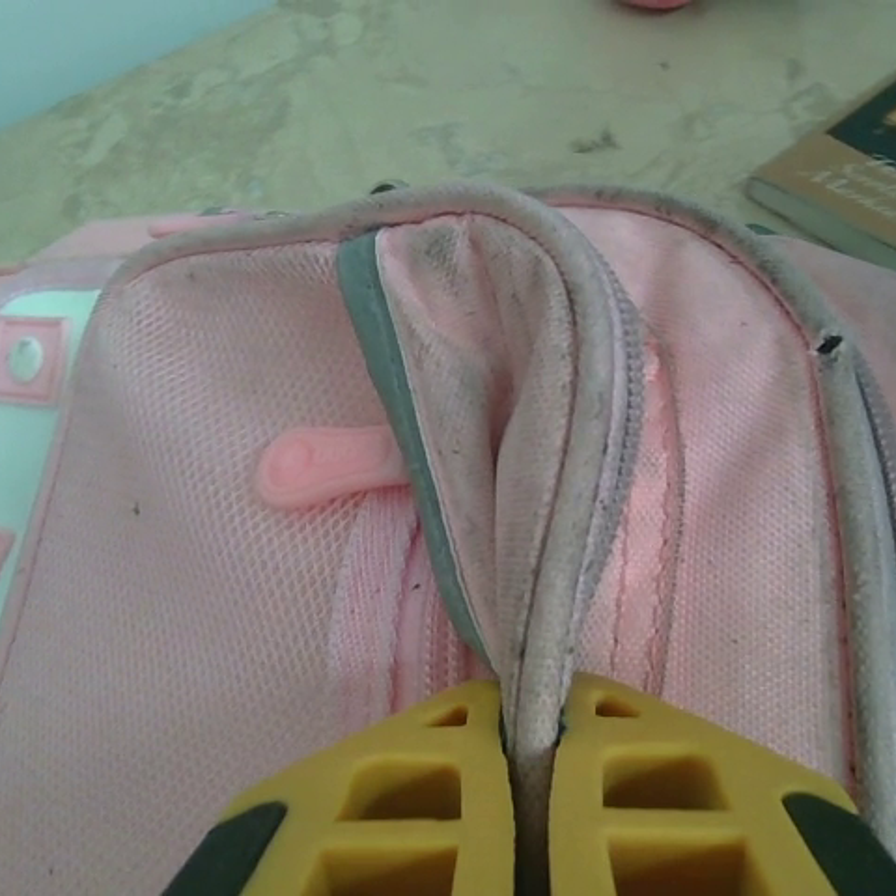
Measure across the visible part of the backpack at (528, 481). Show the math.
Actual size ≈ 7.9 cm
Edge pixels: (528, 195), (528, 855)
Size in the image = 855 − 195 = 660 px
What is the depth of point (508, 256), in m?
0.099
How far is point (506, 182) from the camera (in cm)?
41.3
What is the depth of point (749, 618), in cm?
9.3
